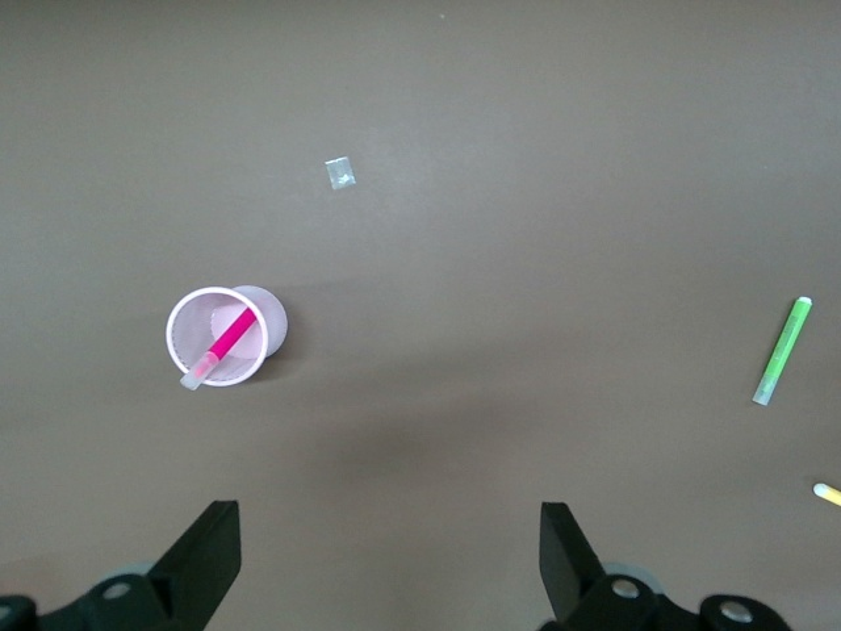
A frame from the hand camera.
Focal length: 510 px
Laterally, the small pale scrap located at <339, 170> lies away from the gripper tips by 7.9 cm left.
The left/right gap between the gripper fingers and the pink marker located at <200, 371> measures 19.1 cm left.
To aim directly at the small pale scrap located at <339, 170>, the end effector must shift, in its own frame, up.
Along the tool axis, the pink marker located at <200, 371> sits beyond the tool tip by 29.0 cm.
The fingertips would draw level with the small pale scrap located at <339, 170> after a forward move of 38.2 cm.
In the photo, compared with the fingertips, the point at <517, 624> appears lower.
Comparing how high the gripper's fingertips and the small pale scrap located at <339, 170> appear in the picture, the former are lower.
